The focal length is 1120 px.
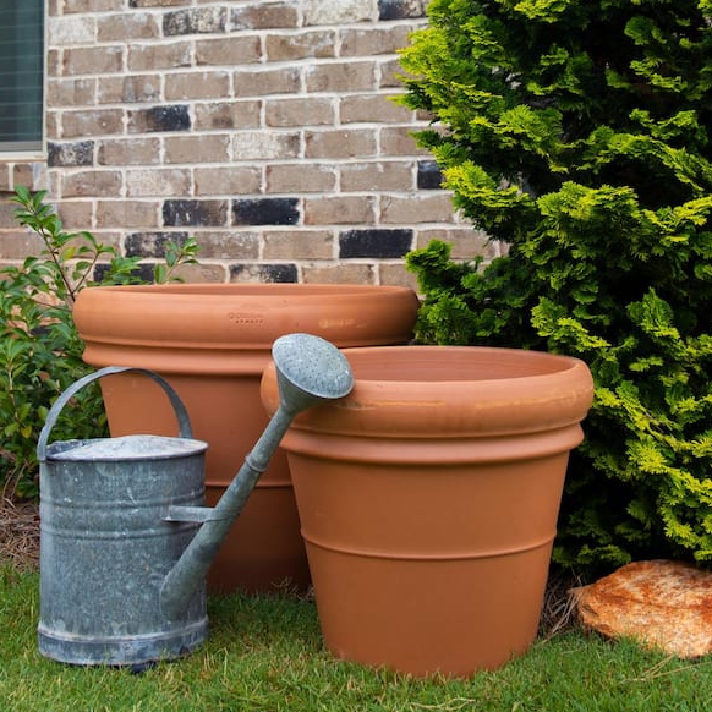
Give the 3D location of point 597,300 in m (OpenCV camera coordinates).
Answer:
(0.60, -0.14, 2.78)

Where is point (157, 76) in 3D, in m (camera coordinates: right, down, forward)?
(-0.79, -1.11, 4.45)

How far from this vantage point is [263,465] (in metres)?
2.43

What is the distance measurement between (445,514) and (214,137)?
2494 mm

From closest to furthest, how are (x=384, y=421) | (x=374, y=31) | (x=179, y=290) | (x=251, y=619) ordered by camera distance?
(x=384, y=421) → (x=251, y=619) → (x=179, y=290) → (x=374, y=31)

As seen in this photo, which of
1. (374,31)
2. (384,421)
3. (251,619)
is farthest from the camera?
(374,31)

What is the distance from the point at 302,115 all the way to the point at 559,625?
88.9 inches

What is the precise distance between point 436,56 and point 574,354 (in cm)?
82

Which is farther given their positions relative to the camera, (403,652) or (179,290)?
(179,290)

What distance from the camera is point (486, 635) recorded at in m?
2.41

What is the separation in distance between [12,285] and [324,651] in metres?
1.84

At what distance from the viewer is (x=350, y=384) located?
2.26 meters

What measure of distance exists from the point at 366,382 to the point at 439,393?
0.16m

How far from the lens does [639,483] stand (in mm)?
2769

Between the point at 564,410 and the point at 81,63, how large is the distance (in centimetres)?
303

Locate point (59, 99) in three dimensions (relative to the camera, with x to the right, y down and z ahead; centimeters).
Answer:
(-123, -106, 463)

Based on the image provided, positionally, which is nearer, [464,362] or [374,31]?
[464,362]

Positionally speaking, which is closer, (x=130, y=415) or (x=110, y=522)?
(x=110, y=522)

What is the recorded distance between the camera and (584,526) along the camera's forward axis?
289cm

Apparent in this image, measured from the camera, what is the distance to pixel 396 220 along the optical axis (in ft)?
13.5

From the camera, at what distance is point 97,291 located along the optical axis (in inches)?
117

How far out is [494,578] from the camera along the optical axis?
2.38 m

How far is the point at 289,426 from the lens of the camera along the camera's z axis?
2375 mm
